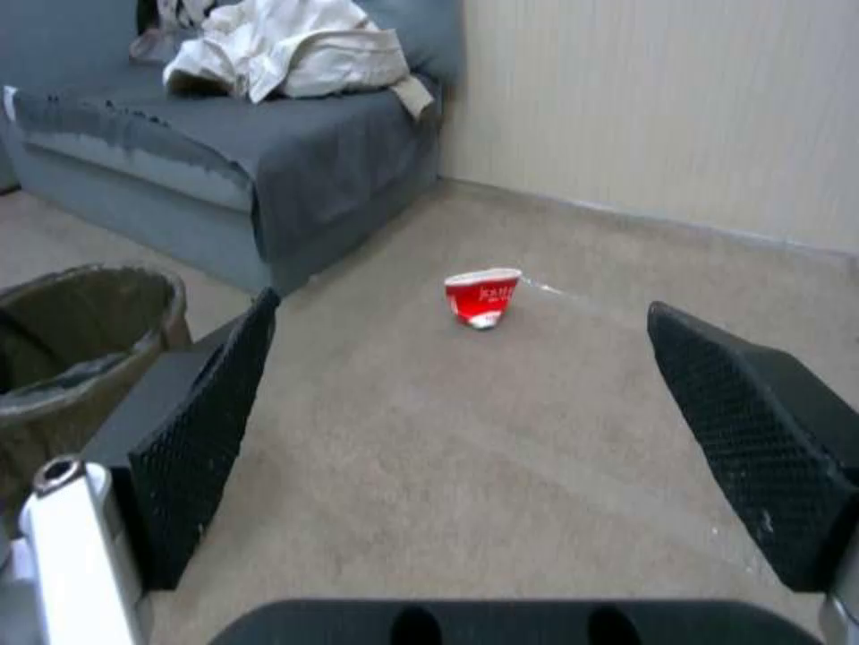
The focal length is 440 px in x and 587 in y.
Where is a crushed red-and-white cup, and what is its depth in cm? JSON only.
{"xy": [479, 294], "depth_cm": 89.2}
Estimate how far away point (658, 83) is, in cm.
111.6
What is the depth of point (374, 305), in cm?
97.9
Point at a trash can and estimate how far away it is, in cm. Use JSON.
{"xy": [85, 330], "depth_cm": 58.7}
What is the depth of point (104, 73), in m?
1.463
